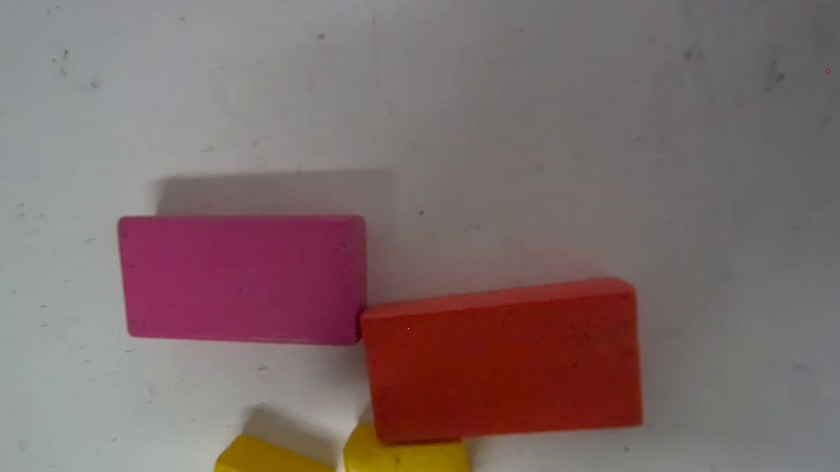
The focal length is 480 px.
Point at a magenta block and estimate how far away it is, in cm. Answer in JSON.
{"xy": [218, 277], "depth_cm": 11.3}
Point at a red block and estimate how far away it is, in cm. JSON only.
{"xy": [524, 360], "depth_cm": 10.5}
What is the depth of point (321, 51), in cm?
11.5
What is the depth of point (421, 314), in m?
0.11
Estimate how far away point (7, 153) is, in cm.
13.3
